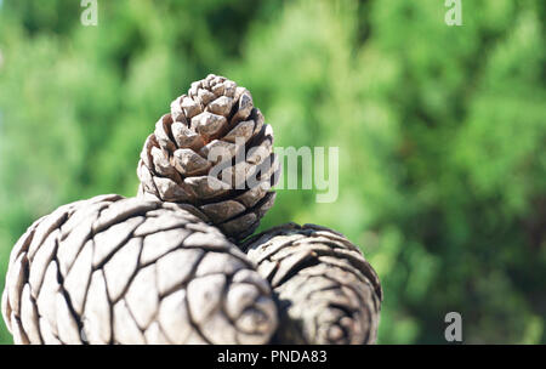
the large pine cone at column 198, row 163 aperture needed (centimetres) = 6
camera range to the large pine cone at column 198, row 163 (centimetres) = 37
